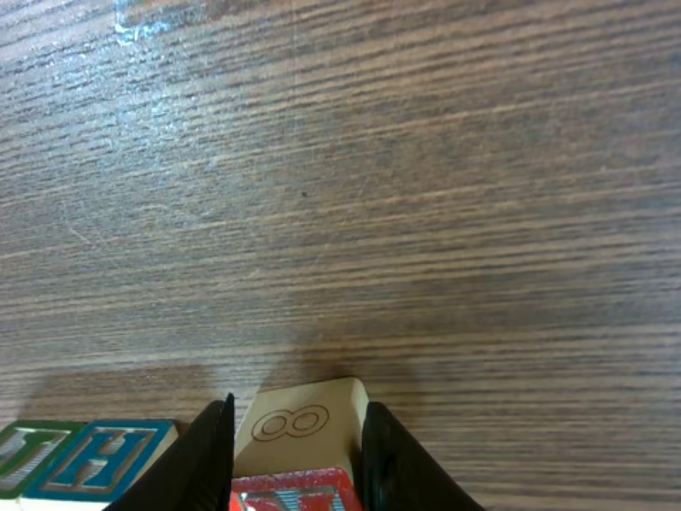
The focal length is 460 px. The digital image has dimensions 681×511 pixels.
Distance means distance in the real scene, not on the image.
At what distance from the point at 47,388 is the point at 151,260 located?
0.201 ft

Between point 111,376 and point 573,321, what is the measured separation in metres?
0.122

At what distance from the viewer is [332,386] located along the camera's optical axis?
11.5cm

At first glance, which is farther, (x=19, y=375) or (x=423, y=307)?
(x=19, y=375)

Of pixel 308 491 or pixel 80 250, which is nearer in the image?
pixel 308 491

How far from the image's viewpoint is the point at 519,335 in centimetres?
10.7

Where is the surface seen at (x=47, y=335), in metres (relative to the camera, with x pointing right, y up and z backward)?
(-0.086, -0.024, -0.127)

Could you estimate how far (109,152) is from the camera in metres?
0.106

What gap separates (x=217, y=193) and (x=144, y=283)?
0.033 meters

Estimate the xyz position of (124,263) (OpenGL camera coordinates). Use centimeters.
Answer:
(-5.7, -0.2, -11.5)

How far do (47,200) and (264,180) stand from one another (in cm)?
5.9

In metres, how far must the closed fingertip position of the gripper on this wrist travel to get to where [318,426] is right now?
0.010

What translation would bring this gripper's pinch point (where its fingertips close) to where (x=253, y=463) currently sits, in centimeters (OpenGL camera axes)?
(-0.9, -0.9, 0.0)

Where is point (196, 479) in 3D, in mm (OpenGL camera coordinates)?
(-21, -32, -65)

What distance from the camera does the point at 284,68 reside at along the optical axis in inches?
3.75

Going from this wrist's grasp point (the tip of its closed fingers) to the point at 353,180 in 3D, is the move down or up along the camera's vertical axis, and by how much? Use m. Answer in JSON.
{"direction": "up", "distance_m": 0.051}

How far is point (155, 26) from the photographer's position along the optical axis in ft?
0.312

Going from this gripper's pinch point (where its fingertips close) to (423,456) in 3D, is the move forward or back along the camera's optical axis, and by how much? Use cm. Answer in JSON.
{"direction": "back", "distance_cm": 2.4}

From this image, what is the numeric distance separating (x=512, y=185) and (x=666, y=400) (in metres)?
0.060

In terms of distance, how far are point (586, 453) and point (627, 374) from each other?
23 millimetres

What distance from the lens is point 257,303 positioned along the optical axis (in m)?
0.114

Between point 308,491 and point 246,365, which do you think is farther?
point 246,365

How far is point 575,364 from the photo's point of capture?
0.108 meters

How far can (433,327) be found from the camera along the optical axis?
0.109 m

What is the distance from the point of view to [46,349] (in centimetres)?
12.9
